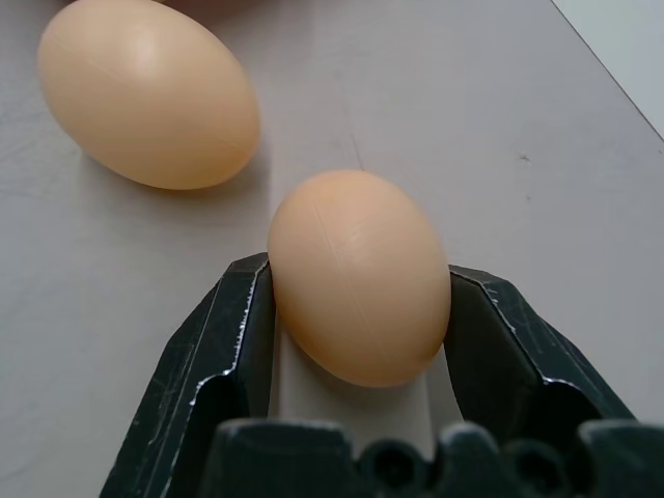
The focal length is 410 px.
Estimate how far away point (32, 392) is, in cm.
8.2
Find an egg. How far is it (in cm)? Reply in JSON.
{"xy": [358, 261], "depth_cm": 7.6}
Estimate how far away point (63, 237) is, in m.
0.097
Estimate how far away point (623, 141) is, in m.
0.155
